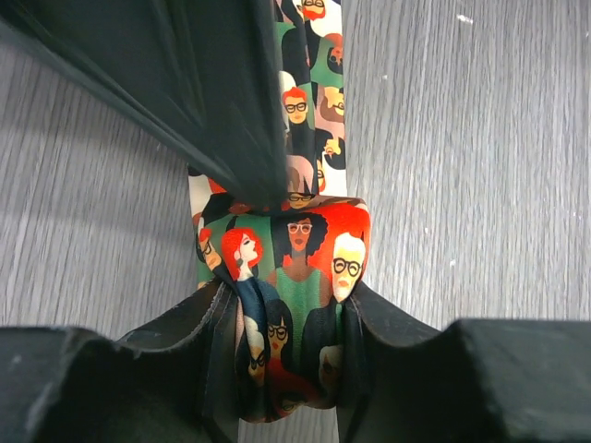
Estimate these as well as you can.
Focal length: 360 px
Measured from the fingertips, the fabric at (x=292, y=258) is 1.8 in away.
